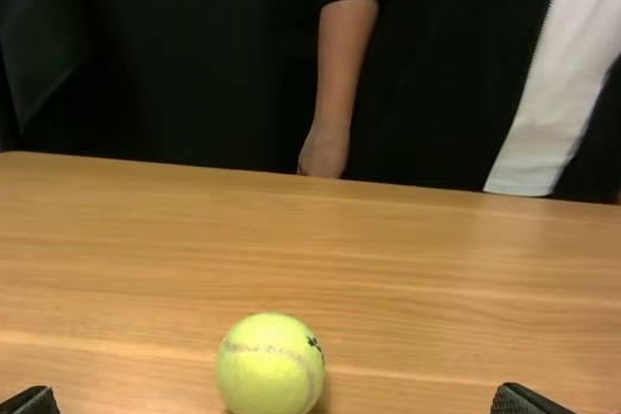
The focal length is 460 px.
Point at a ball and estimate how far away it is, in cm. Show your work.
Position in the image: (270, 371)
Opposite edges: (217, 369), (324, 369)
Span in pixels = 324 − 217 = 107 px
Real span ≈ 5.9 cm
Distance = focal length × real span ÷ span in pixels = 460 × 5.9 ÷ 107 = 25.4 cm
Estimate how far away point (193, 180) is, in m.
0.578
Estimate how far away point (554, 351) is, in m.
0.347
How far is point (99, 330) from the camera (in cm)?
33.1
